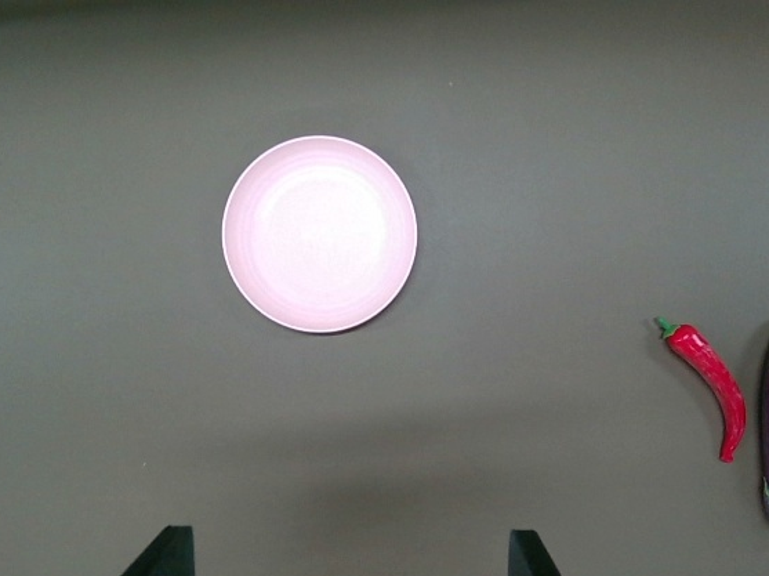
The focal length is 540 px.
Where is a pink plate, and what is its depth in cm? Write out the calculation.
Location: (319, 217)
Endpoints: (250, 165), (389, 303)
Apparent size = √((389 - 250)² + (303 - 165)²) = 196 px
True size ≈ 19.8 cm
Depth = focal length · true size / apparent size = 540 · 19.8 / 196 = 54.6 cm
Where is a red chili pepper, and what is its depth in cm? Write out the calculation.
Location: (690, 346)
Endpoints: (684, 325), (738, 443)
Apparent size = √((738 - 684)² + (443 - 325)²) = 130 px
True size ≈ 14.2 cm
Depth = focal length · true size / apparent size = 540 · 14.2 / 130 = 59.0 cm
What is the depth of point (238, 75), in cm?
55.7
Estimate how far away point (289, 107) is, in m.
0.56
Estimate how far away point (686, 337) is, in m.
0.55
